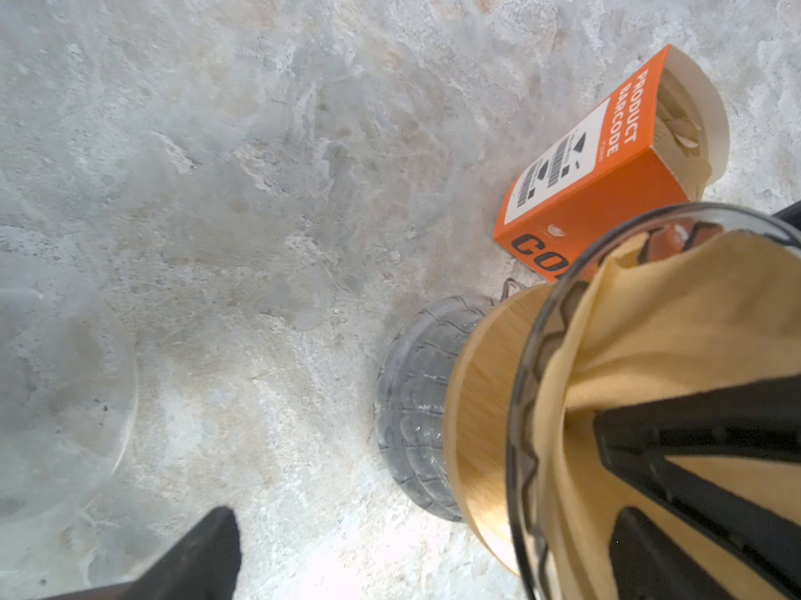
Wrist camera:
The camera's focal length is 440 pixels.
I can touch the orange filter box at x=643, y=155 with my fingertips by moving 85 mm right, 51 mm up and 111 mm forward.
